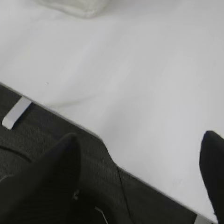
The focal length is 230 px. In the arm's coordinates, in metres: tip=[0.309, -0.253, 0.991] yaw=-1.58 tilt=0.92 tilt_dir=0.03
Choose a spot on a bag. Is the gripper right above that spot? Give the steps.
Bag: pixel (81, 7)
Going straight down, the gripper lands at: (149, 216)
Gap right in the image ≈ -0.117 m
Gap up in the image ≈ 0.340 m
Image right, in the arm's axes = (cos(yaw), sin(yaw)) = (cos(-1.58), sin(-1.58)) = (-0.009, -1.000)
Image up, in the arm's axes = (-sin(yaw), cos(yaw)) = (1.000, -0.009)
Move = gap right · image right + gap up · image up = -0.117 · (-0.009, -1.000) + 0.340 · (1.000, -0.009) = (0.341, 0.114) m
Target = tip + move = (0.309, -0.253) + (0.341, 0.114) = (0.650, -0.139) m
Length of the move = √(0.341² + 0.114²) = 0.360 m
Lined up (within 0.02 m)? 0.360 ≥ 0.02, so no
